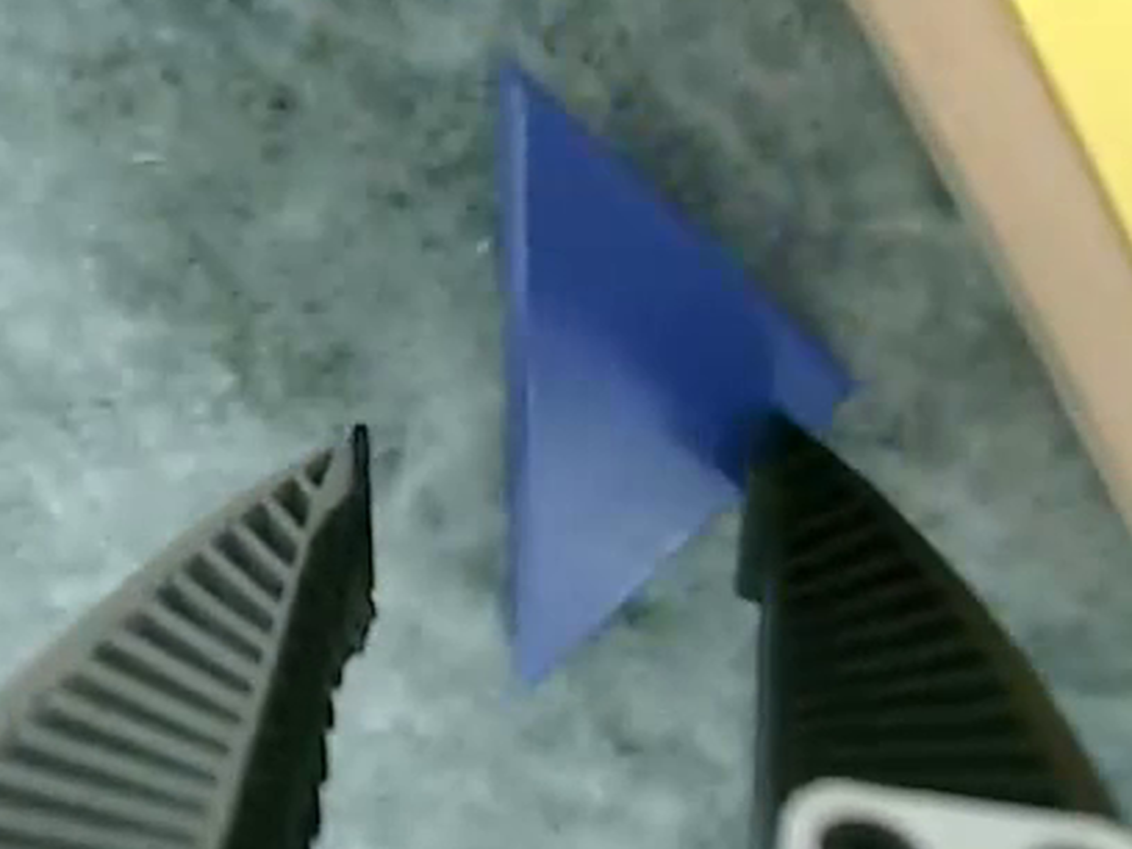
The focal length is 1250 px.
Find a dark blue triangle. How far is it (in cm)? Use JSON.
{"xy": [611, 370], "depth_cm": 12.0}
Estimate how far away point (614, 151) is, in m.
0.118
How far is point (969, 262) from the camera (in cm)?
12.3
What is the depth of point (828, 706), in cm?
8.9
